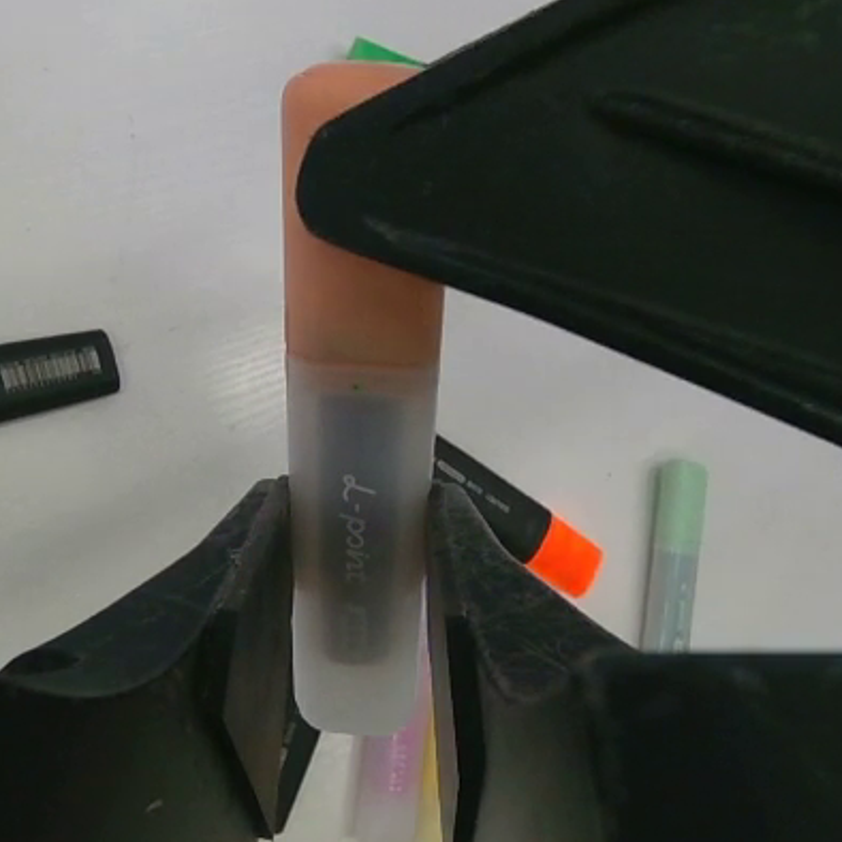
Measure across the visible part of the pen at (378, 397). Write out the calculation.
Real span ≈ 2.3 cm
Endpoints: (287, 399), (434, 397)
Span in pixels = √((434 − 287)² + (399 − 397)²) = 147 px
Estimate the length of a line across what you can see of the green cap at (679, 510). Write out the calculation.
Real span ≈ 4.4 cm
Endpoints: (678, 551), (682, 460)
Span in pixels = √((682 − 678)² + (551 − 460)²) = 91 px
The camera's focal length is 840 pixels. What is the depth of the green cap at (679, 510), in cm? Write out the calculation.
Depth = focal length × real span / span in pixels = 840 × 4.4 / 91 = 40.6 cm
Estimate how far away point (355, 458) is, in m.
0.129
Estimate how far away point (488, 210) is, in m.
0.093
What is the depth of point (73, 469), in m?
0.294
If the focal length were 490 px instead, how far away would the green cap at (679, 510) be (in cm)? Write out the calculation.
Depth = focal length × real span / span in pixels = 490 × 4.4 / 91 = 23.7 cm
